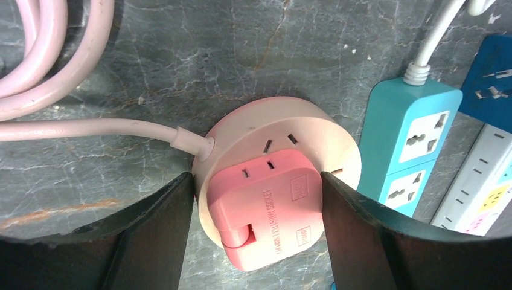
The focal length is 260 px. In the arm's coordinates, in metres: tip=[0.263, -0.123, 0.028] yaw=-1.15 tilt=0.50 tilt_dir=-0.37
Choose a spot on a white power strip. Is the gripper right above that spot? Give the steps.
White power strip: at (479, 196)
Spot straight below the gripper: (256, 178)
Gap right in the picture: about 0.244 m
Gap up in the picture: about -0.091 m
Picture right, in the arm's axes = (cos(yaw), sin(yaw)) = (cos(-1.15), sin(-1.15)) = (0.408, -0.913)
Picture up, in the arm's axes = (-sin(yaw), cos(yaw)) = (0.913, 0.408)
Move = gap right * picture right + gap up * picture up = 0.244 * (0.408, -0.913) + (-0.091) * (0.913, 0.408) = (0.016, -0.260) m
Goal = tip + move = (0.263, -0.123) + (0.016, -0.260) = (0.279, -0.383) m
Distance to move = sqrt(0.016^2 + (-0.260)^2) = 0.260 m
Lined up (within 0.02 m)? 0.260 >= 0.02, so no
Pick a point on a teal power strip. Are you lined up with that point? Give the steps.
Teal power strip: at (411, 111)
Spot straight below the gripper: (256, 178)
Gap right in the picture: about 0.094 m
Gap up in the picture: about 0.031 m
Picture right, in the arm's axes = (cos(yaw), sin(yaw)) = (cos(-1.15), sin(-1.15)) = (0.408, -0.913)
Picture up, in the arm's axes = (-sin(yaw), cos(yaw)) = (0.913, 0.408)
Move = gap right * picture right + gap up * picture up = 0.094 * (0.408, -0.913) + 0.031 * (0.913, 0.408) = (0.067, -0.073) m
Goal = tip + move = (0.263, -0.123) + (0.067, -0.073) = (0.330, -0.196) m
Distance to move = sqrt(0.067^2 + (-0.073)^2) = 0.099 m
Lined up (within 0.02 m)? 0.099 >= 0.02, so no
